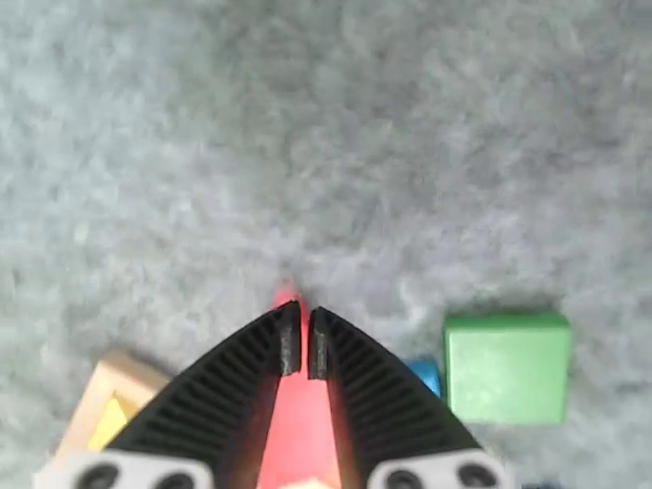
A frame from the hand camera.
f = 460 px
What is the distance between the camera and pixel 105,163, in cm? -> about 14.1 centimetres
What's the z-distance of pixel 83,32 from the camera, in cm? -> about 12.7 centimetres
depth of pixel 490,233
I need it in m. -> about 0.133 metres
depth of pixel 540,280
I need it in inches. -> about 5.4 inches
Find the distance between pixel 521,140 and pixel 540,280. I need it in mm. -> about 43 millimetres
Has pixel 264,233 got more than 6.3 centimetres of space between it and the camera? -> yes
